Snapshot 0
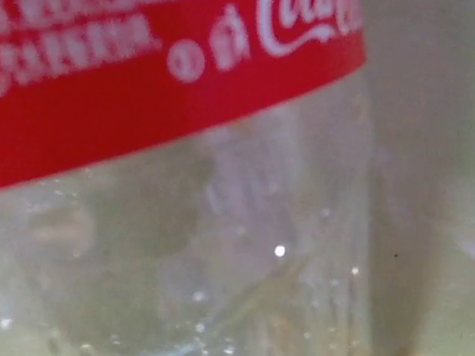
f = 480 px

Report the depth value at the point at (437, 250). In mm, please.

84 mm.

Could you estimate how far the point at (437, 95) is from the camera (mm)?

Roughly 77 mm.

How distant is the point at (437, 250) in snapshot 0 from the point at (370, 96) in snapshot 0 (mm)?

They're about 29 mm apart.

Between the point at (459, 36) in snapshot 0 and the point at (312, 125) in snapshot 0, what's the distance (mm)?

It's about 25 mm.

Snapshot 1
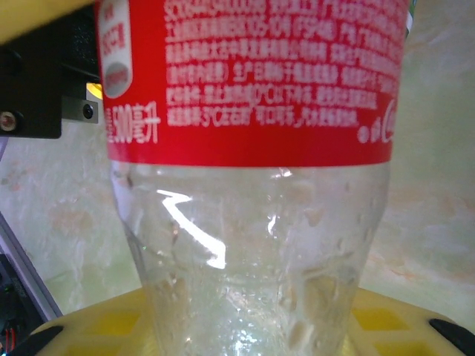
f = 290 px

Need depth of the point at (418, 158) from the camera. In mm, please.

That's 158 mm.

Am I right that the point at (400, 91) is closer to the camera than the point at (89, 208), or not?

yes

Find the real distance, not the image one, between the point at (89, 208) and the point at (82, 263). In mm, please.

Roughly 62 mm.

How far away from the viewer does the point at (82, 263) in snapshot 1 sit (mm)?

Close to 322 mm.

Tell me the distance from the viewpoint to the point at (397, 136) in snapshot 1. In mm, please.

Approximately 166 mm.

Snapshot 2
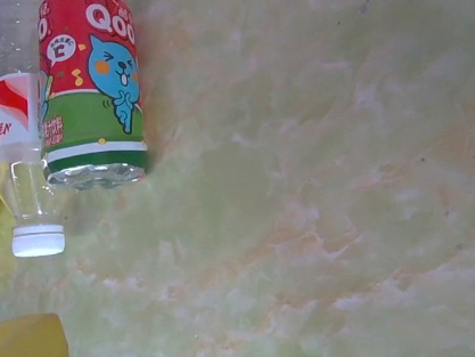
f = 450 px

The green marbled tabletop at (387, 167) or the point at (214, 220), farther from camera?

The point at (214, 220) sits farther back.

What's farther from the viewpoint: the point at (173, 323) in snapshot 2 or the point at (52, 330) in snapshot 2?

The point at (173, 323) in snapshot 2 is more distant.

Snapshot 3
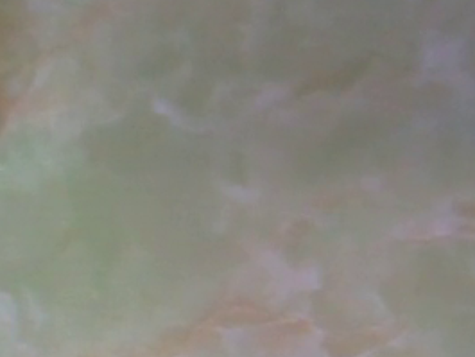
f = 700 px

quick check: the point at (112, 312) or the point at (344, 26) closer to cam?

The point at (344, 26), I think.

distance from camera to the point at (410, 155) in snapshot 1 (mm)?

Somewhere near 161 mm.

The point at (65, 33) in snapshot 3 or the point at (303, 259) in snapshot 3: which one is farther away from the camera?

The point at (65, 33) in snapshot 3 lies farther out.

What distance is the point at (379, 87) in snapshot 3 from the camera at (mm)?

About 177 mm.

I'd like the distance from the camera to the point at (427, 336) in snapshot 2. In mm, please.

The depth is 192 mm.

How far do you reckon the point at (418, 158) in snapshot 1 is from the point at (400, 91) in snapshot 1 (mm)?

The distance is about 43 mm.

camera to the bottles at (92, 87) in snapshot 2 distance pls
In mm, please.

About 270 mm from the camera.

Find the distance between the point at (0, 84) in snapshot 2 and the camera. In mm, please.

That's 309 mm.

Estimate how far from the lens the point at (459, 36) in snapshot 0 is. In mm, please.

Estimated at 74 mm.

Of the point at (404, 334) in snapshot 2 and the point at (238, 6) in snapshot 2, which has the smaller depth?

The point at (404, 334) in snapshot 2 is nearer.

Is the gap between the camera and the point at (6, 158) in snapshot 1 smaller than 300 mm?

no

